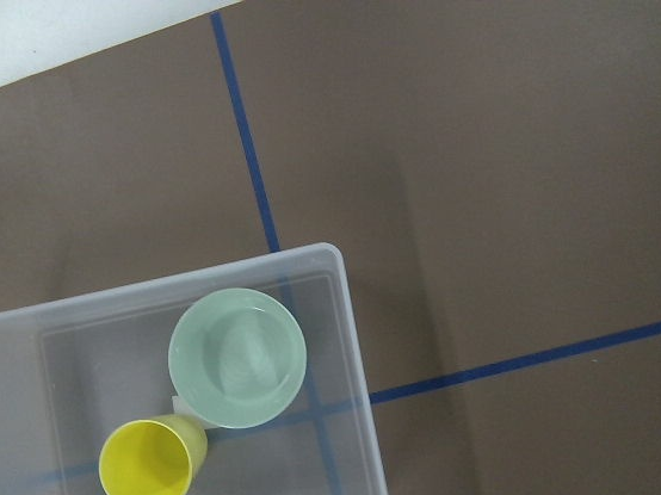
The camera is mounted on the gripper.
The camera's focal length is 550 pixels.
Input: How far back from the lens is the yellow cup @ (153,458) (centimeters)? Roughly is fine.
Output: about 51 cm
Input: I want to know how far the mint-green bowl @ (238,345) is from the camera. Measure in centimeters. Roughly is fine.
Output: about 51 cm
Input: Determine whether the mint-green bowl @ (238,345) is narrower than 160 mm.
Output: yes
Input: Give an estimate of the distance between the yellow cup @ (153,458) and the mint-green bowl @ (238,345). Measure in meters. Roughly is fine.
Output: about 0.13 m
